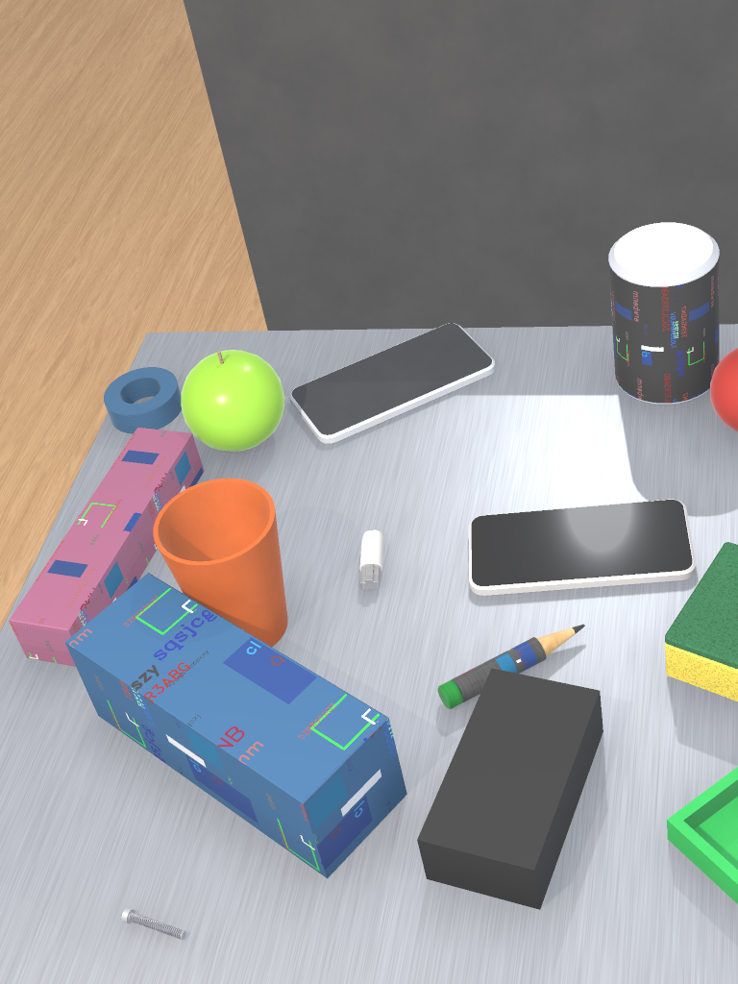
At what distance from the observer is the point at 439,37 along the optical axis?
1281mm

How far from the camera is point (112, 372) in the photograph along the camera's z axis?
2360 mm

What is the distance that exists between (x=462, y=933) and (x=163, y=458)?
0.41m

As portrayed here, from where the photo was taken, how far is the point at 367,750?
0.77 meters

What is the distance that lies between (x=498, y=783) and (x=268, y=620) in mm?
201

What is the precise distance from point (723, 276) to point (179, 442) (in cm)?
62.3

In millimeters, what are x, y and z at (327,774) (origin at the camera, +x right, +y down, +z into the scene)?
(-22, 147, 753)

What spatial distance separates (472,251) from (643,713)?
698 millimetres

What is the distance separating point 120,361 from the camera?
2.38m

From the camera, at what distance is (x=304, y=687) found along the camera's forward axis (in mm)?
799

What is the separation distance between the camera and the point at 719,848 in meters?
0.76

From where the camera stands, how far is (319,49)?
1311mm

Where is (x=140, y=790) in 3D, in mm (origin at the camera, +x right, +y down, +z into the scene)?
(-135, 176, 855)

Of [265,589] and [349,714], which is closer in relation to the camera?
[349,714]

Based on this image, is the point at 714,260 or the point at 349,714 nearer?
the point at 349,714

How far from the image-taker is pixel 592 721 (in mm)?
802

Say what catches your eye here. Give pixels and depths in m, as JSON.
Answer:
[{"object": "cup", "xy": [221, 533], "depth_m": 0.923}, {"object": "can", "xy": [665, 311], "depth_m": 0.973}]

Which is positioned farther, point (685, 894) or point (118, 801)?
point (118, 801)
